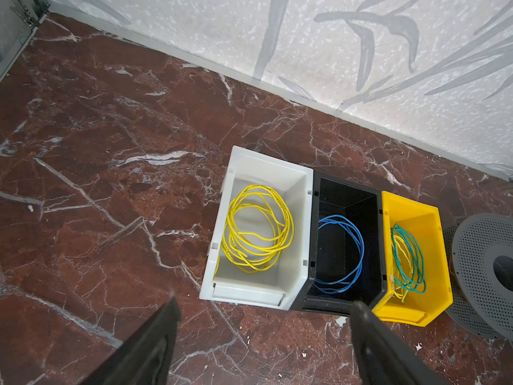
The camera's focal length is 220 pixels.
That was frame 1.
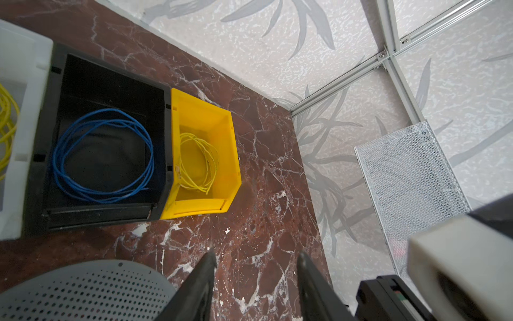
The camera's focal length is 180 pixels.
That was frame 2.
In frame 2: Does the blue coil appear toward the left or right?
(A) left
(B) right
A
